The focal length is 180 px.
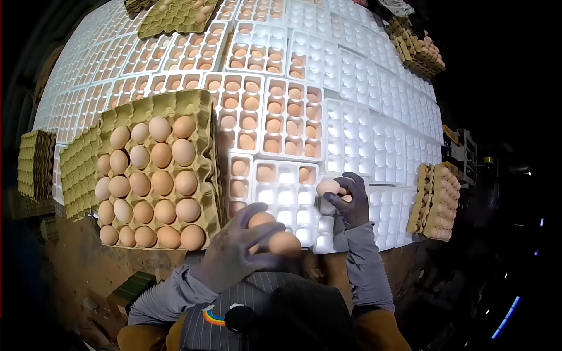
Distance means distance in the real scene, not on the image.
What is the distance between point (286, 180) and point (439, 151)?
2.740 ft

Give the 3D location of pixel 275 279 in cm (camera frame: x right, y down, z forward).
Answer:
(0.3, 17.7, 26.1)

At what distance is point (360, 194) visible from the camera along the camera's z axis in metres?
0.347

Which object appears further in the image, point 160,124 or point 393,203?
point 393,203

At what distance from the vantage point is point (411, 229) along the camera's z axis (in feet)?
1.788

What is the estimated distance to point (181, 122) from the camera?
273 mm

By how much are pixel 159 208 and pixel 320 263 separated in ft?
4.448

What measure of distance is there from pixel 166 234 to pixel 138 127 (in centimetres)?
20.5

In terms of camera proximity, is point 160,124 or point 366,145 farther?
point 366,145

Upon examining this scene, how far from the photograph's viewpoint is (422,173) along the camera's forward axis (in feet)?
1.846

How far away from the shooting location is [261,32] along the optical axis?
482 mm

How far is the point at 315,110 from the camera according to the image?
0.528 meters

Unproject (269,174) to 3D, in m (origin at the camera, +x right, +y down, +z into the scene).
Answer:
(-0.010, 0.006, 0.496)

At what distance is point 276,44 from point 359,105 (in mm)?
349

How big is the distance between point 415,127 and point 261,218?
76.2cm

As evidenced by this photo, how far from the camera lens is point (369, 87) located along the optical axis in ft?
1.818

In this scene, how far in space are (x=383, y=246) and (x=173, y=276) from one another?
0.660 metres

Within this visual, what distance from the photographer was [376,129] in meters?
0.548

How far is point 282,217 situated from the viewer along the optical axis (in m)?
0.518

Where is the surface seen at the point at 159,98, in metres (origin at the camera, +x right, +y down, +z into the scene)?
(-0.222, -0.146, 0.278)
